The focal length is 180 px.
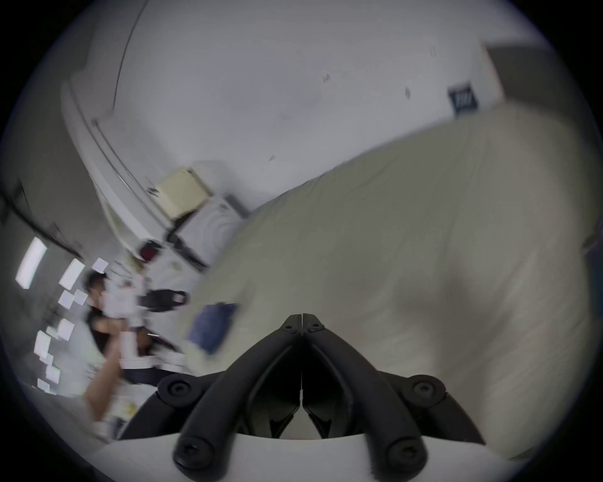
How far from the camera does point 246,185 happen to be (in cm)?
147.6

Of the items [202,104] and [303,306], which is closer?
[303,306]

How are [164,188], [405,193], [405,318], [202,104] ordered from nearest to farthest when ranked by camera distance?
[405,318]
[405,193]
[202,104]
[164,188]

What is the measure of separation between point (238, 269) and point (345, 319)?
0.503 meters

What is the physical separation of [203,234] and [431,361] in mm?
1517

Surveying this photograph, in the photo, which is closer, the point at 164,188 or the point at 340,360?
the point at 340,360

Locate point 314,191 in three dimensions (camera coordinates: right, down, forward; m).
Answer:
(0.070, -0.270, 0.947)

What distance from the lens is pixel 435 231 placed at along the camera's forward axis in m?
0.348

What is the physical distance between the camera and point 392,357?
0.723 ft

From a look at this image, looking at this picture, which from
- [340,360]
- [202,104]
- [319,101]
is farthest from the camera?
[202,104]

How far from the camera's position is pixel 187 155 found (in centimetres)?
142.9

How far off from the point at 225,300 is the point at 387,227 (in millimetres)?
554

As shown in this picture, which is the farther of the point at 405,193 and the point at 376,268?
the point at 405,193

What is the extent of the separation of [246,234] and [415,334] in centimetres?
94.8

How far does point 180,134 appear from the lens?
127.9 centimetres

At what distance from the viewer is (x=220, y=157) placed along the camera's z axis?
1.358 meters

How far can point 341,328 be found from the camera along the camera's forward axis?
0.306 m

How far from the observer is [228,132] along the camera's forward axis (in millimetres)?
1161

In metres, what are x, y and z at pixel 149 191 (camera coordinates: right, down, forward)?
(-1.795, -0.590, 1.541)

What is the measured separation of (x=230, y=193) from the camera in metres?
1.609

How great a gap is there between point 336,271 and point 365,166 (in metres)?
0.722

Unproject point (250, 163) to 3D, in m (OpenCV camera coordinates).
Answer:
(-0.407, -0.624, 1.305)

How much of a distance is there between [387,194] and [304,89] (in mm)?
826
